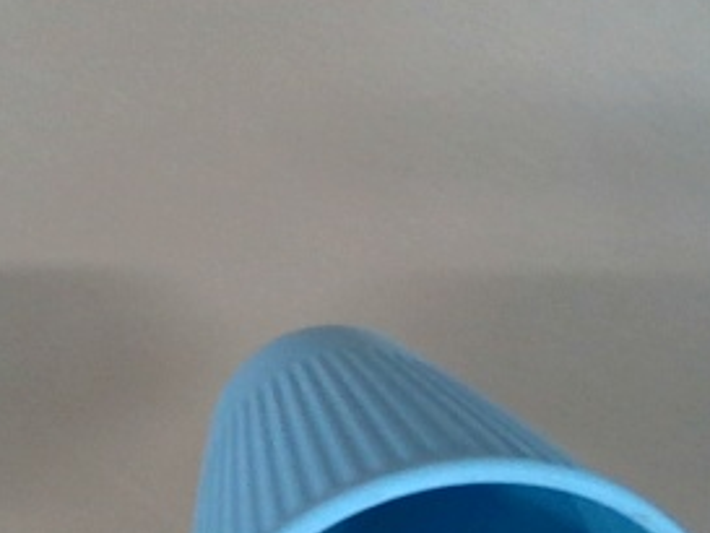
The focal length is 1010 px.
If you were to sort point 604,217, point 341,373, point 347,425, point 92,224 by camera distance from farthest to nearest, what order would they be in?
point 604,217 → point 92,224 → point 341,373 → point 347,425

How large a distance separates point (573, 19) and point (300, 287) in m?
0.128

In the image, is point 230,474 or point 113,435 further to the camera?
point 113,435

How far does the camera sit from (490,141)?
0.355m

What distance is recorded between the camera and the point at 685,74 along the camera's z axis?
362 millimetres

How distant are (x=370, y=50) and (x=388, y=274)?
7.6cm

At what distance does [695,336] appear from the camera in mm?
383

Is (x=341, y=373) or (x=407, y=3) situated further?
(x=407, y=3)

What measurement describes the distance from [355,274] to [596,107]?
0.328 feet

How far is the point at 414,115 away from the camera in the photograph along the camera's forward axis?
1.142 feet

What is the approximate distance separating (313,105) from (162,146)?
5.2 centimetres

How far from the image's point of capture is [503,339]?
14.57 inches

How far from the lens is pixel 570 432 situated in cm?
38.2

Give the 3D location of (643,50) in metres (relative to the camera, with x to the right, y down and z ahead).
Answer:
(0.096, -0.072, 0.357)

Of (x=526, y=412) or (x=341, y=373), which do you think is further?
(x=526, y=412)

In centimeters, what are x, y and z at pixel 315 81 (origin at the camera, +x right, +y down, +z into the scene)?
(-1.4, -6.1, 34.0)

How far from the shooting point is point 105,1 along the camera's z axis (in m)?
0.323

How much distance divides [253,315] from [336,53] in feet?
0.306

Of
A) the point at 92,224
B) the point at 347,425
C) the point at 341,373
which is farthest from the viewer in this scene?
the point at 92,224

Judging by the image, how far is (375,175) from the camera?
35.0cm

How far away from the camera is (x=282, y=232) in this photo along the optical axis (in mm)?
348

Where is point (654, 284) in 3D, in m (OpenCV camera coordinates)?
(0.106, 0.007, 0.376)
